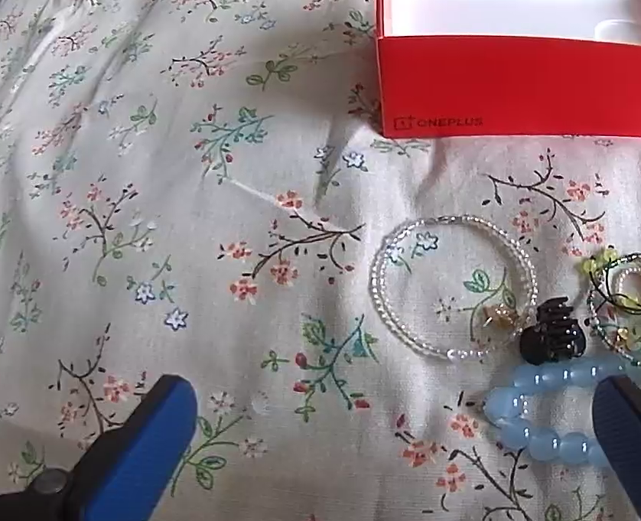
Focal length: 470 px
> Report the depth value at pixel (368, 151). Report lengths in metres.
approximately 0.208 metres
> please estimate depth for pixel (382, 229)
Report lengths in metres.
approximately 0.191 metres
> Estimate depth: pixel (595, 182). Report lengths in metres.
approximately 0.179 metres
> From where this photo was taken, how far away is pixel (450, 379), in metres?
approximately 0.160 metres
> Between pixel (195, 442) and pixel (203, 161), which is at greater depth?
pixel (203, 161)
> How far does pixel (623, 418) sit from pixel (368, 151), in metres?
approximately 0.157 metres
